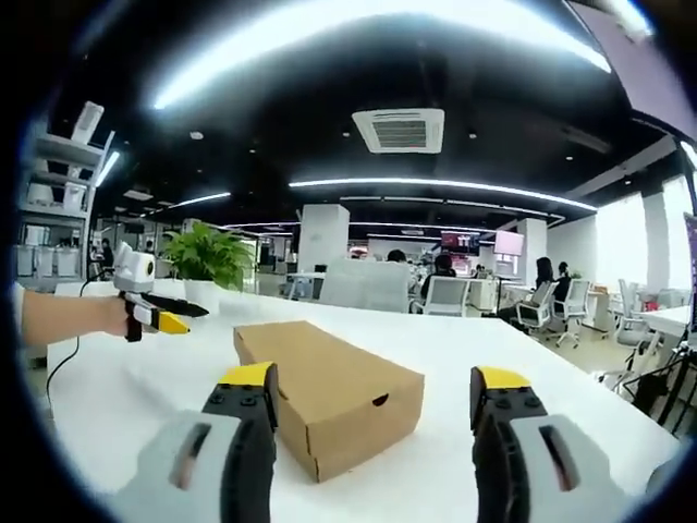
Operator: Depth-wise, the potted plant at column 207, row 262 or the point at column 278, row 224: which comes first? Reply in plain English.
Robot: Of the potted plant at column 207, row 262 and the point at column 278, row 224, the lower depth value goes to the potted plant at column 207, row 262.
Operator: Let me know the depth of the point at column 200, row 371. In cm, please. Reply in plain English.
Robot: From the lens, the point at column 200, row 371 is about 32 centimeters away.
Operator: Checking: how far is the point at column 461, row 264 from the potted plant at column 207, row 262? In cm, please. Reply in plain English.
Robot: In the real scene, the point at column 461, row 264 and the potted plant at column 207, row 262 are separated by 335 centimeters, point to point.
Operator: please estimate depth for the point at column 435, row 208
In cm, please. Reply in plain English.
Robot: The point at column 435, row 208 is at a depth of 505 centimeters.
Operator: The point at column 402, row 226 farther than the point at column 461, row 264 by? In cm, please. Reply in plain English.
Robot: The range offset of the point at column 402, row 226 beyond the point at column 461, row 264 is 192 centimeters.
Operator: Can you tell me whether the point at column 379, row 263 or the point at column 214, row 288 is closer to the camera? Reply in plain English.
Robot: In this photo, of the point at column 379, row 263 and the point at column 214, row 288, the one closer to the camera is the point at column 214, row 288.
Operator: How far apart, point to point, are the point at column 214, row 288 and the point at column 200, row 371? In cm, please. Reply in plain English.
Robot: A string stretched from the point at column 214, row 288 to the point at column 200, row 371 would measure 44 centimeters.
